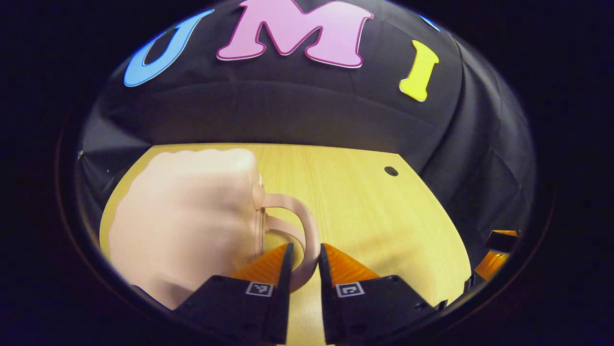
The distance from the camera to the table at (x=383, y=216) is 32 cm.
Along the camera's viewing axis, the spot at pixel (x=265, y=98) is 31 cm out.
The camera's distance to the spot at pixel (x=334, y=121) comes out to 39 cm.
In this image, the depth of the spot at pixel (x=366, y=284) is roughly 6 cm.
